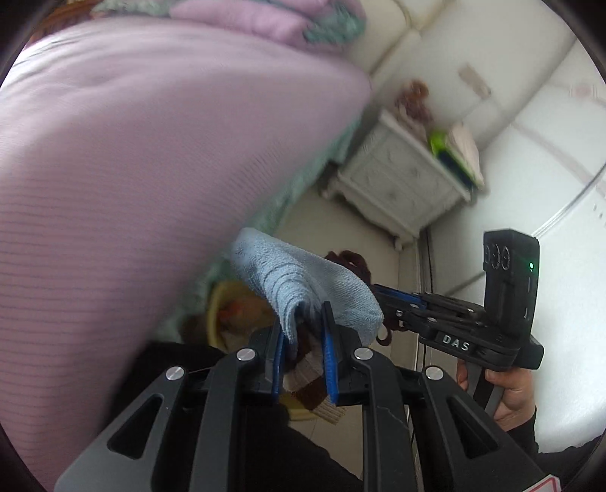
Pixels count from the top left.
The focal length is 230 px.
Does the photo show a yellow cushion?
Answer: nope
Give the pixel coordinates of the white bedside cabinet.
Answer: 398,186
For this image, determine the depth of pixel 250,168. Answer in centimeters. Just the number.
Answer: 16.6
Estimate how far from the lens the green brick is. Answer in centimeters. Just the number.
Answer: can't see any green brick
